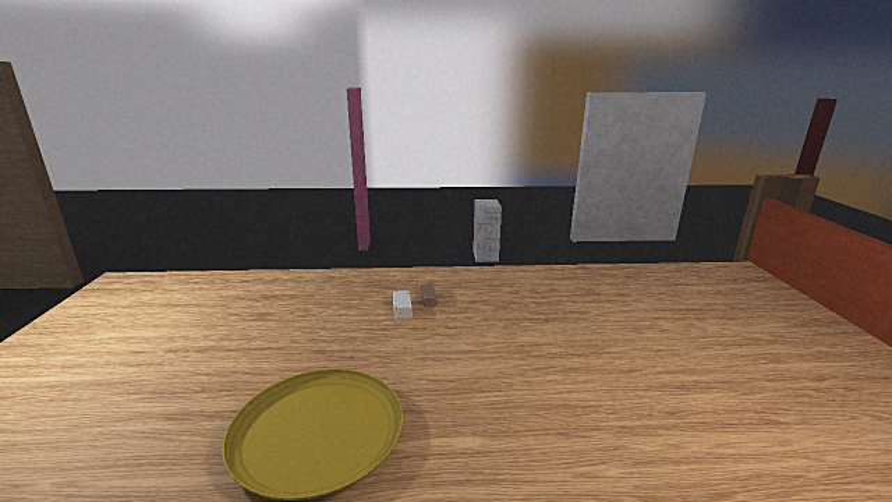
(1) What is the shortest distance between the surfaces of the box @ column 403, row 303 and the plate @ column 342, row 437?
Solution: about 0.18 m
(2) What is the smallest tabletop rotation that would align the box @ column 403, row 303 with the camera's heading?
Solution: about 9 degrees
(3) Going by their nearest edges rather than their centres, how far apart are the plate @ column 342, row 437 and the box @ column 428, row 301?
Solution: about 0.24 m
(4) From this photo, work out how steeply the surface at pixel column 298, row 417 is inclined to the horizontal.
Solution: about 0 degrees
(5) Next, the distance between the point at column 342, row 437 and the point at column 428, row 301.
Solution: about 0.35 m
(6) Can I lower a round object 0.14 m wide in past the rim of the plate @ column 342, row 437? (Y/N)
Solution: Y
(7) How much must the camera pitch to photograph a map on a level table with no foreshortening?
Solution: about 67 degrees
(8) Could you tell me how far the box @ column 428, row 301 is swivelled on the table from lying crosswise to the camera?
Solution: about 82 degrees
